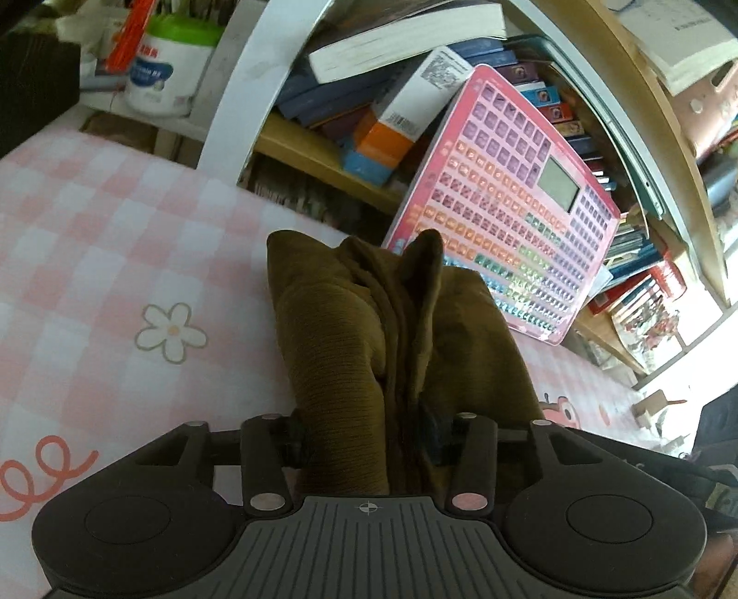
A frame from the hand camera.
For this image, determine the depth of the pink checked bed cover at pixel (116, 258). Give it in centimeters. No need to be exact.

16

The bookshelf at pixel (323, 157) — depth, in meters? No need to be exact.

0.28

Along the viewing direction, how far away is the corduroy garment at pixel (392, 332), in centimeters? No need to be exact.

15

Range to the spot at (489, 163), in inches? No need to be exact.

11

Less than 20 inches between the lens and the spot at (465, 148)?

Yep.

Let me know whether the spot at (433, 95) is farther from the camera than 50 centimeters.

Nope.

